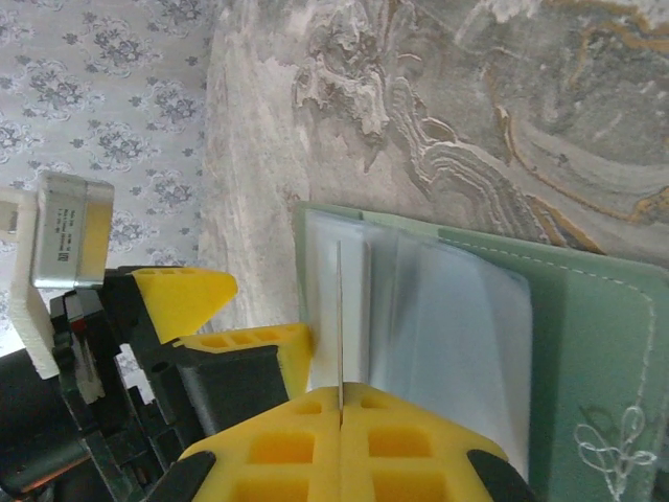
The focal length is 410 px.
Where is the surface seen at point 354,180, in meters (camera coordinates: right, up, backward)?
(0.008, 0.029, -0.169)

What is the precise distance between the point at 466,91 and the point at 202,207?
464 mm

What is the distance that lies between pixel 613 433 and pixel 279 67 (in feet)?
0.795

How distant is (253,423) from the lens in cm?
7.3

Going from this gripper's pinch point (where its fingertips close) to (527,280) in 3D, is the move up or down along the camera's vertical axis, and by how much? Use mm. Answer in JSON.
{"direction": "up", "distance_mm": 29}

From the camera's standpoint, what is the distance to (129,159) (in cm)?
53.0

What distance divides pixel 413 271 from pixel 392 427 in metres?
0.068

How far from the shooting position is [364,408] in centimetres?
8.0

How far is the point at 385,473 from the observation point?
58 millimetres

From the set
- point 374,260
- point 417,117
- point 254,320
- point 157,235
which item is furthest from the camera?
point 157,235

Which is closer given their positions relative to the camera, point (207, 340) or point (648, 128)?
point (648, 128)

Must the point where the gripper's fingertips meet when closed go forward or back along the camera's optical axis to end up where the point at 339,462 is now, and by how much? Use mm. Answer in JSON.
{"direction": "back", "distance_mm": 33}

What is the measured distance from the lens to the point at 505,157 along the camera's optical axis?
10.1cm

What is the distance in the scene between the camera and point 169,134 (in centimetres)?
53.8

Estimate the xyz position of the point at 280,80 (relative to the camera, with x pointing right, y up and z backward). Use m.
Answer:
(-0.034, 0.104, -0.247)

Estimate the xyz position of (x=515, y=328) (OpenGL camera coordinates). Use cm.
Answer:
(4.2, -1.8, -9.6)

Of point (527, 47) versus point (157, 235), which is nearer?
point (527, 47)

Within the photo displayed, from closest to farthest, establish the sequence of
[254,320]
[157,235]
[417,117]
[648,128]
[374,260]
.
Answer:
1. [648,128]
2. [417,117]
3. [374,260]
4. [254,320]
5. [157,235]

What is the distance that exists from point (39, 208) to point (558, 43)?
165mm

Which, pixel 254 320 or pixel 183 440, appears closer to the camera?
pixel 183 440

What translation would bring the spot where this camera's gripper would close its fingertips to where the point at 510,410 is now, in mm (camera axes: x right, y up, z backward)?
(41, -3, -5)

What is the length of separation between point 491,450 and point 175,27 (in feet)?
1.855

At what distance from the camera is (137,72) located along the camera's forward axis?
19.38 inches

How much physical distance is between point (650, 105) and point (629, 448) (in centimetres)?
6.3

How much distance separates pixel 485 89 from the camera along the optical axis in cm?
10.6

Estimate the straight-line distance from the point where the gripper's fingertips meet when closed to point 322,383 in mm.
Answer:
96

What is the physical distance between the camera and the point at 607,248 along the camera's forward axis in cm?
7.9
